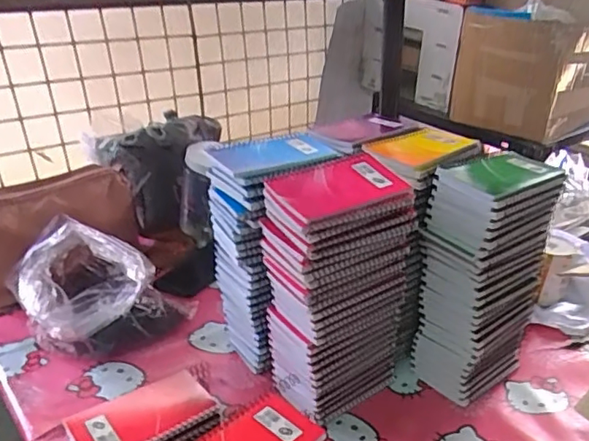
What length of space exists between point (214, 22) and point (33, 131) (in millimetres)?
382

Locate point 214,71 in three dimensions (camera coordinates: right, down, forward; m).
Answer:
(-0.149, -0.290, 1.190)

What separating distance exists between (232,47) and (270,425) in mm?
862

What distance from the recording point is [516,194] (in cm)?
56.4

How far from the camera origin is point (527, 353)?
751mm

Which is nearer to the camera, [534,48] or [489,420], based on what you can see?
[489,420]

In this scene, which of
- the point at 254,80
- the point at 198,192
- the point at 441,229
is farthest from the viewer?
the point at 254,80

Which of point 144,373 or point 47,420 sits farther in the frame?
point 144,373

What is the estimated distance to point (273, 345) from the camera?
678mm

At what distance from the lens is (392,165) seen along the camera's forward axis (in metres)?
0.632

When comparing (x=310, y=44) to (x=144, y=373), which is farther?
(x=310, y=44)

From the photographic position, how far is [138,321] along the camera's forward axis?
30.46 inches

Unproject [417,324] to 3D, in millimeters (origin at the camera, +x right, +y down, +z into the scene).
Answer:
(164, 139, 727)

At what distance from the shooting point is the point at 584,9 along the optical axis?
1064 mm

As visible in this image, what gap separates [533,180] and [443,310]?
0.603 ft

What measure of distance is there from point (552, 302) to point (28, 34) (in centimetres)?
92.6

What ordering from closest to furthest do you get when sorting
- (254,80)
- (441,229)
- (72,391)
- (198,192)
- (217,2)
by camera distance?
1. (441,229)
2. (72,391)
3. (198,192)
4. (217,2)
5. (254,80)

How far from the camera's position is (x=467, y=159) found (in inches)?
25.75

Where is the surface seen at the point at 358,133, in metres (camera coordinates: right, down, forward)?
(0.085, -0.109, 0.733)

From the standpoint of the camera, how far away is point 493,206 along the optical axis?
1.841 feet

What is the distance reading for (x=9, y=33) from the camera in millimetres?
979

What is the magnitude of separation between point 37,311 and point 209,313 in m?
0.227

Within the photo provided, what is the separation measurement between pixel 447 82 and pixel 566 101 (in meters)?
0.252
